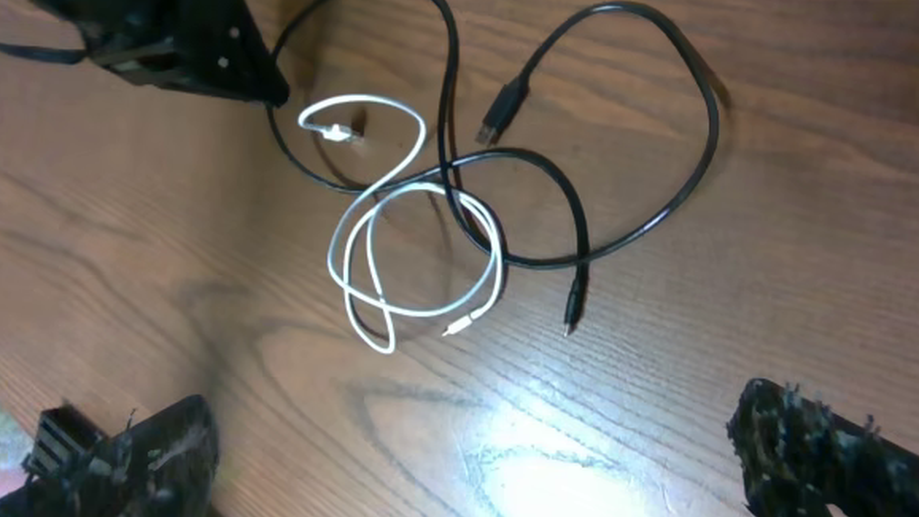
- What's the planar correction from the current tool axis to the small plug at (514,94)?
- It's 3.1cm right and 2.9cm up.
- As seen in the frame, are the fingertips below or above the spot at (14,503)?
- In the frame, the fingertips are above the spot at (14,503).
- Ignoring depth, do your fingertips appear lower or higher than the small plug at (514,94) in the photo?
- In the photo, the fingertips appear lower than the small plug at (514,94).
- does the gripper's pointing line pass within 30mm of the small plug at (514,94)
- no
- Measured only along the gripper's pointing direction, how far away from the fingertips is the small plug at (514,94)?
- Around 25.3cm to go.
